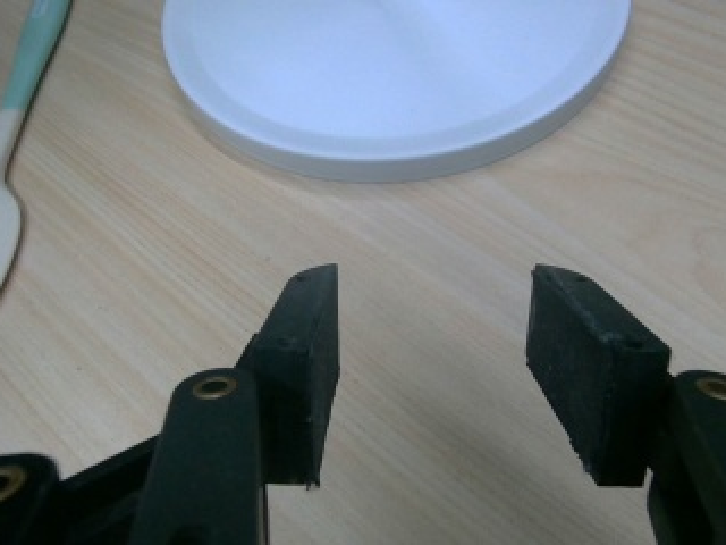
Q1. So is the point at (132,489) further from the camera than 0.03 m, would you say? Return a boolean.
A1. True

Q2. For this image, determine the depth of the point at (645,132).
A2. Roughly 0.181 m.

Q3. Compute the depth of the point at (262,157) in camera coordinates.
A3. Roughly 0.192 m.

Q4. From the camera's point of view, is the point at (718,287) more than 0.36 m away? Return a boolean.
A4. False

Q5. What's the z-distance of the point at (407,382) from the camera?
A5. Roughly 0.150 m.

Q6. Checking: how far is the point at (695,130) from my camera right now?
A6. Roughly 0.179 m.

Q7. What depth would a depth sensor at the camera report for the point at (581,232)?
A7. Roughly 0.165 m.

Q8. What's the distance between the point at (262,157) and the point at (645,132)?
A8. Roughly 0.147 m.

